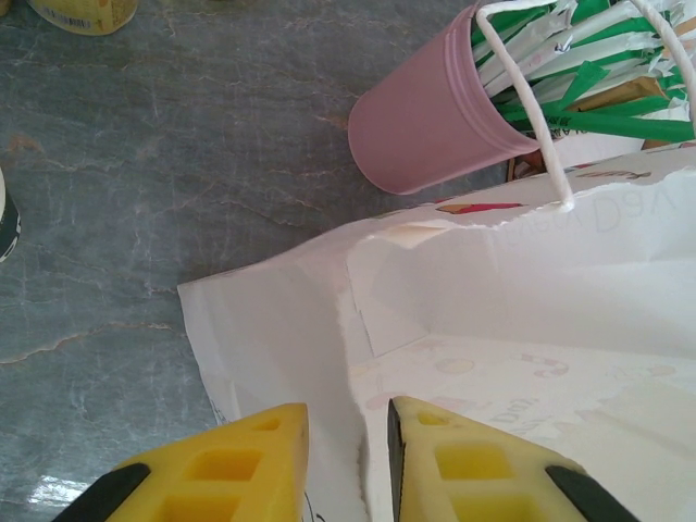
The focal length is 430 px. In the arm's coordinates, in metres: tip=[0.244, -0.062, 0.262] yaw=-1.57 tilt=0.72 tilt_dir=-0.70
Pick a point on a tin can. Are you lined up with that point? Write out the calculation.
Tin can: pixel (83, 16)
Where the gripper would land, going straight down: (181, 334)
Error right in the image ≈ -0.068 m
Error up in the image ≈ 0.213 m
Image right, in the arm's axes = (cos(yaw), sin(yaw)) = (cos(-1.57), sin(-1.57)) = (0.001, -1.000)
Image up, in the arm's axes = (-sin(yaw), cos(yaw)) = (1.000, 0.001)
Move = error right · image right + error up · image up = -0.068 · (0.001, -1.000) + 0.213 · (1.000, 0.001) = (0.213, 0.068) m
Goal = tip + move = (0.244, -0.062) + (0.213, 0.068) = (0.457, 0.006) m
Distance to move = √(0.213² + 0.068²) = 0.224 m
Lined up (within 0.02 m)? 0.224 ≥ 0.02, so no
